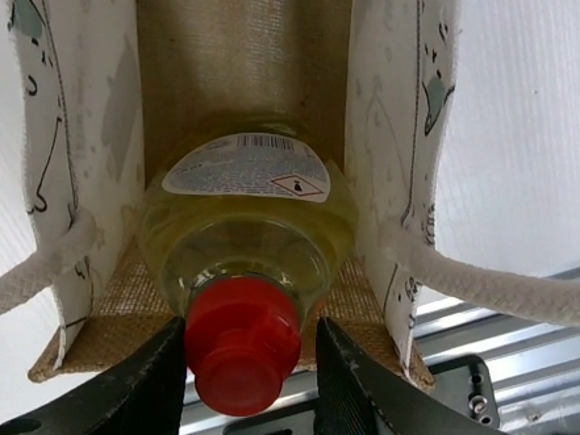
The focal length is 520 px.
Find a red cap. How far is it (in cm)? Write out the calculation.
Location: (243, 323)
Edge pixels: (242, 277), (242, 415)
Apparent size = 415 - 277 = 138 px
True size ≈ 3.6 cm
Depth = focal length · true size / apparent size = 520 · 3.6 / 138 = 13.6 cm
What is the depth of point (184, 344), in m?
0.136
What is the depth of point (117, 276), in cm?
21.3
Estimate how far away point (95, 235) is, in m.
0.174
